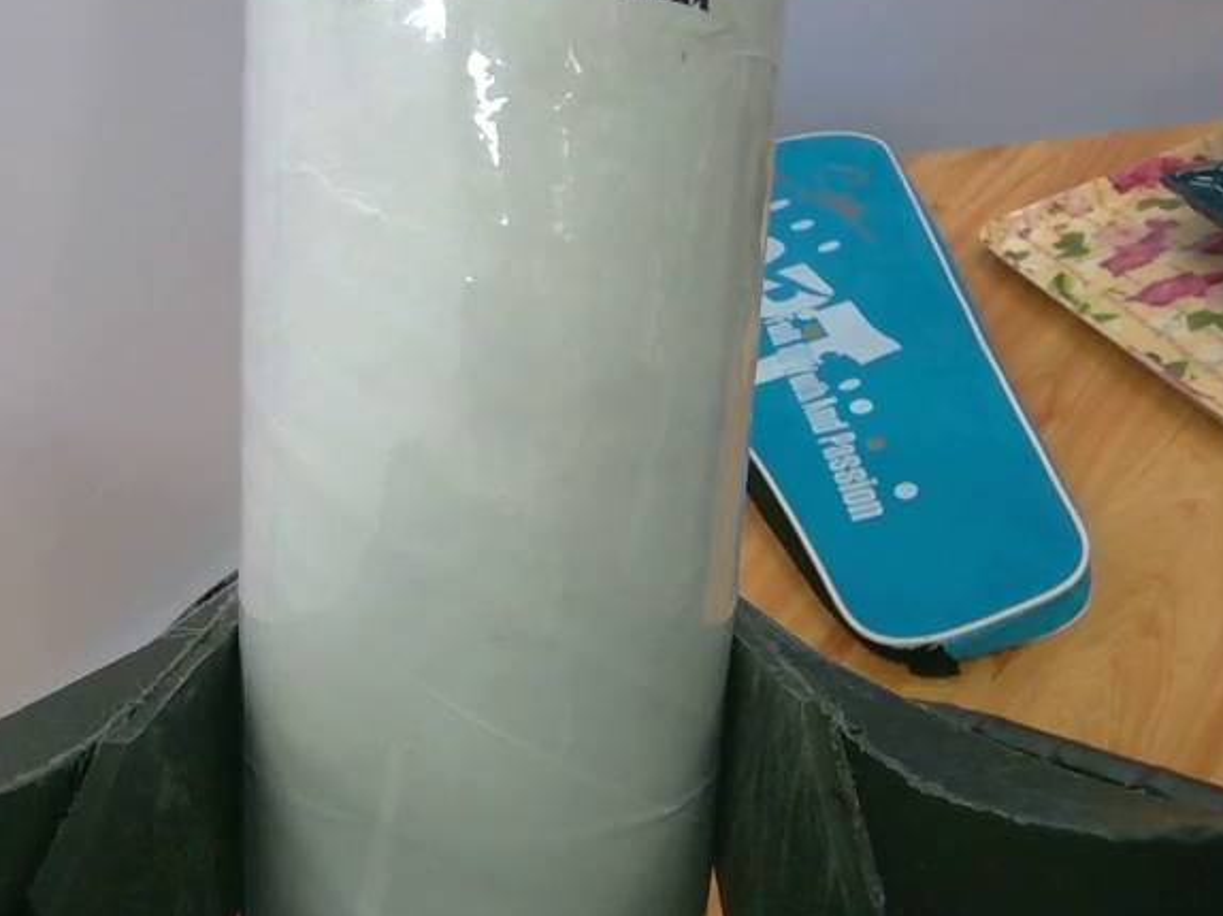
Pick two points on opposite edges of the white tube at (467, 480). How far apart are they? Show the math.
Real size: about 5.5 cm
Endpoints: (242, 477), (743, 484)
Apparent size = sqrt((743 - 242)^2 + (484 - 477)^2) = 501 px
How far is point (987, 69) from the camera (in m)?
0.771
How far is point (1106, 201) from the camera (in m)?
0.601
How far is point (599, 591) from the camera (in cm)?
9.2
